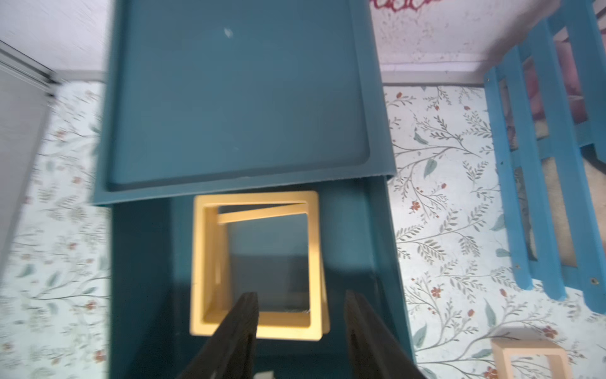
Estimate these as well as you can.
Please say whether the crib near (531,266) lies to the right of the robot's hand.
Answer:
Yes
What's the remaining forward stroke to the crib (mm)?
Answer:
138
